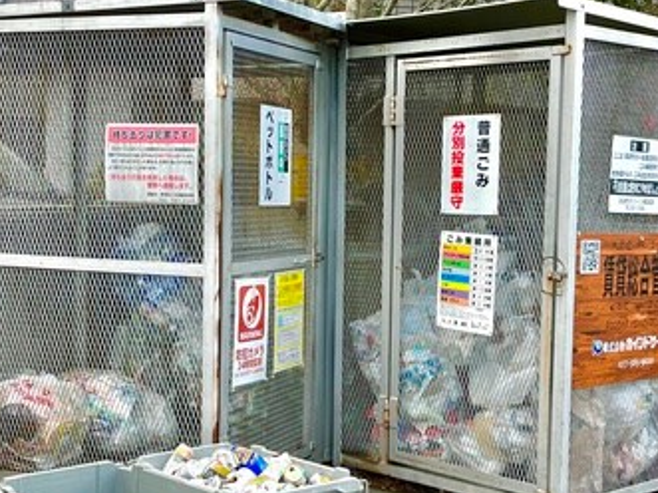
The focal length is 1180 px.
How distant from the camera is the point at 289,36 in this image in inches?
227

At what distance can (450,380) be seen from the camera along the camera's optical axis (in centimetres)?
599

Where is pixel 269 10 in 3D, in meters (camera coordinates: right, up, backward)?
(-0.27, 1.06, -5.37)

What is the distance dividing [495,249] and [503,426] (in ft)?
2.87

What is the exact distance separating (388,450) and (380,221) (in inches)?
47.7

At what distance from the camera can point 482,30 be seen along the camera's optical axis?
5.92 meters

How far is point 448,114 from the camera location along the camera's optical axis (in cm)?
596

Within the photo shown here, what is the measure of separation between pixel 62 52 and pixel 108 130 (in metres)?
0.41

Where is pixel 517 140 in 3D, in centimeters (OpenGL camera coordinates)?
(92, 52, -572)

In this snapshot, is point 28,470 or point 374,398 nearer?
point 28,470

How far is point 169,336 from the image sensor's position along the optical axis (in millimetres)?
5228

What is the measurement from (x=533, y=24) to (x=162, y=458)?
8.81 ft

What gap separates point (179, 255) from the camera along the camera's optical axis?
17.1 feet

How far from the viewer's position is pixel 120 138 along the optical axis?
5331mm

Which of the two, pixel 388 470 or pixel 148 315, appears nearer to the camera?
pixel 148 315

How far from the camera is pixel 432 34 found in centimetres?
610

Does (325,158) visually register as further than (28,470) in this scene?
Yes

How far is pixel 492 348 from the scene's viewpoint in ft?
19.2

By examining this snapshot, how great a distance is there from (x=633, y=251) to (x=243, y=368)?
204cm

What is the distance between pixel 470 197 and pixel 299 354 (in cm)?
116

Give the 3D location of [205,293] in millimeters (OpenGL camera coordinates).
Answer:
(-535, -204, -5126)
